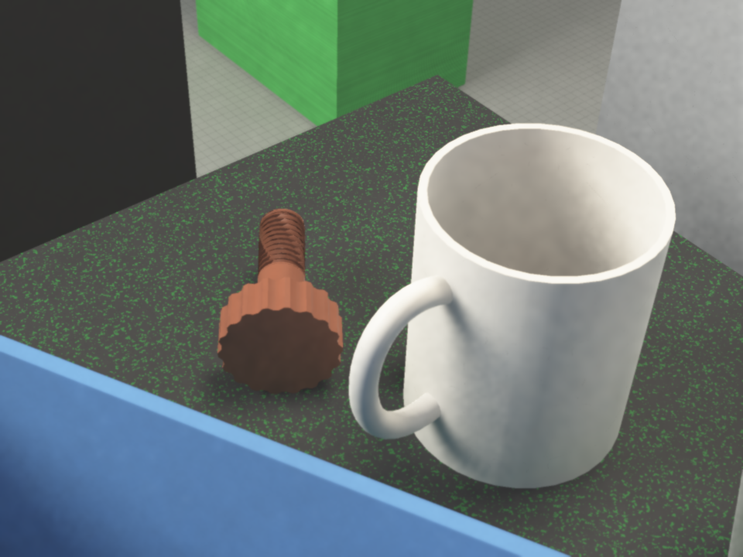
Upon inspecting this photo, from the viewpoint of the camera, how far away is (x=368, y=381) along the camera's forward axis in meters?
0.375

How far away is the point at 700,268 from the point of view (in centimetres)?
51.7

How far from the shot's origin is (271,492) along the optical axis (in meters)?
0.288

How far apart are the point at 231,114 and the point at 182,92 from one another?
105.3 centimetres

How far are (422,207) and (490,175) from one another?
57 millimetres

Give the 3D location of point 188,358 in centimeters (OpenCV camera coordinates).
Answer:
(-7.5, 3.3, 46.7)

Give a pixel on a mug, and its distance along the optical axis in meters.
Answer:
(513, 336), 0.372 meters

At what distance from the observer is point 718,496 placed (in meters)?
0.423

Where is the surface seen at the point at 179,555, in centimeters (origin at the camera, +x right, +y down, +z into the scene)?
(-5.5, 8.0, 33.0)

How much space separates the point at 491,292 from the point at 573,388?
0.052 m

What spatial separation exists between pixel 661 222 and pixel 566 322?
0.054 m

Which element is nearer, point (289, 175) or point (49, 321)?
point (49, 321)

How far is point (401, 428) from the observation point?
40.5cm

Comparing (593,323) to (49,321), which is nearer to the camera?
(593,323)

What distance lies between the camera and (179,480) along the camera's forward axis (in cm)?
30.4

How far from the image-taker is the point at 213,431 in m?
0.284

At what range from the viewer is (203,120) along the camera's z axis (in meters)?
1.945
